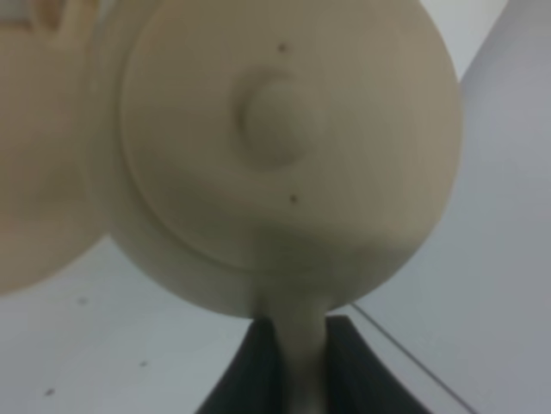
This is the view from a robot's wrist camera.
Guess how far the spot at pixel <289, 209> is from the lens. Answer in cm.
14.3 cm.
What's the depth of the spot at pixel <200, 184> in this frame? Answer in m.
0.141 m.
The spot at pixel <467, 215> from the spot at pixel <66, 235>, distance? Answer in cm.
39.3 cm.
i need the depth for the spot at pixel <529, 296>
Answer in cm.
48.8 cm.
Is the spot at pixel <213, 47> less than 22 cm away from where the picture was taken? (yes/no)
Yes.
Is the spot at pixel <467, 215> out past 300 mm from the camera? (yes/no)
Yes.
